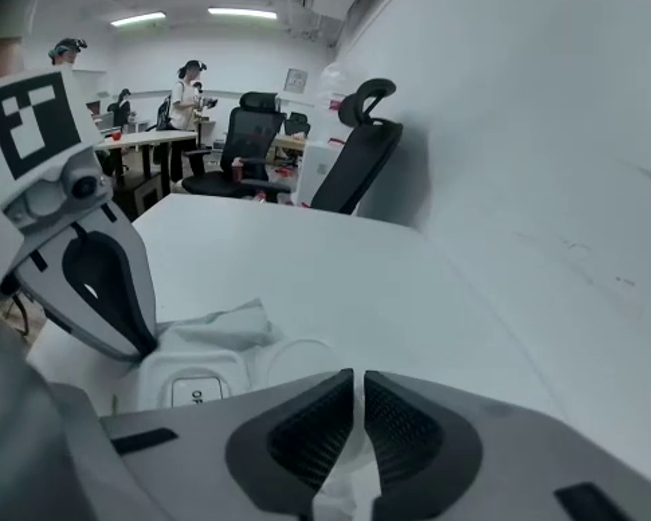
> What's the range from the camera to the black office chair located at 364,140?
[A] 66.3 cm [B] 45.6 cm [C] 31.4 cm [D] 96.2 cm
[A]
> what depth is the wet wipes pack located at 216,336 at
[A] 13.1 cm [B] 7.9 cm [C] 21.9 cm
[A]
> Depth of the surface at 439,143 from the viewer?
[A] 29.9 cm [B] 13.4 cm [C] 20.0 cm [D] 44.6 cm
[D]
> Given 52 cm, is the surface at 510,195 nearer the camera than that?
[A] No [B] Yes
[B]
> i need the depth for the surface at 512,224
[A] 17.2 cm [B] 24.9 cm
[B]
